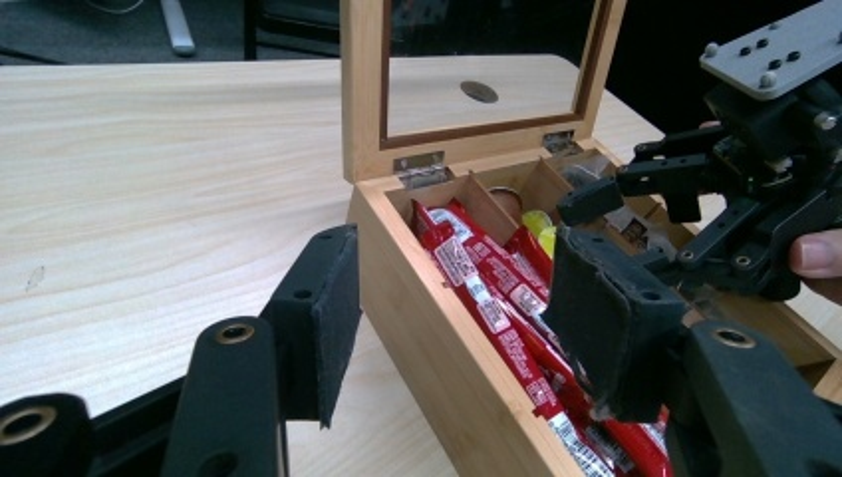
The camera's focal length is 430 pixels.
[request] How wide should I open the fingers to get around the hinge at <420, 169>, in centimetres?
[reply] I'd estimate 2.0 centimetres.
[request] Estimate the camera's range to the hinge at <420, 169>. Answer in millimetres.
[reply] I'd say 269 millimetres.
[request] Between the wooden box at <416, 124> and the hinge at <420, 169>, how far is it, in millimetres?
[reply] Somewhere around 28 millimetres.
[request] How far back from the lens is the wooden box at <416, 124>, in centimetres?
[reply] 26.4 centimetres.
